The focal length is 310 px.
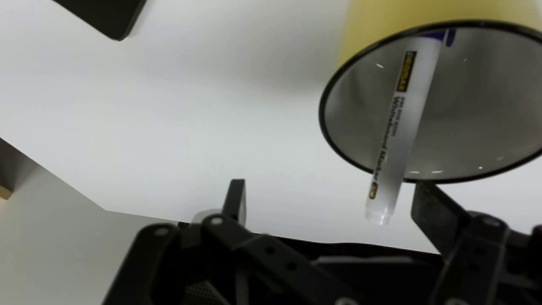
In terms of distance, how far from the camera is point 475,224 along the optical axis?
0.371ft

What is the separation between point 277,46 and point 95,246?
3.020 ft

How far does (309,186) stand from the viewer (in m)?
0.384

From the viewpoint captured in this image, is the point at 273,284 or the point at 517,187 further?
the point at 517,187

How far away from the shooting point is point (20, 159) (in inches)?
43.60

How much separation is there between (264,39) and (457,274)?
189 millimetres

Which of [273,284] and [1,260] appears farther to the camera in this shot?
[1,260]

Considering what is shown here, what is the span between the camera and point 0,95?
0.369 m

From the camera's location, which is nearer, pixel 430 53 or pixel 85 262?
pixel 430 53

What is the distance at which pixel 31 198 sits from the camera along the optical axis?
1.014 metres

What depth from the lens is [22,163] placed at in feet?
3.598

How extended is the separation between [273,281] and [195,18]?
0.198m

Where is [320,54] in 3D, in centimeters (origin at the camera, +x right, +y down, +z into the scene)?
(3.4, -7.1, 22.1)

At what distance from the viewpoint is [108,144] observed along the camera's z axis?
413 mm

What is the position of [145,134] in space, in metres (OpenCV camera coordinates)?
(-0.151, -0.023, 0.370)

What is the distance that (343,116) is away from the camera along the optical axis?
0.541 ft

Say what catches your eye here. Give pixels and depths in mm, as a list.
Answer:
- blue marker (402, 110): 154 mm

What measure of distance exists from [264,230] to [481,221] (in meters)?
0.451
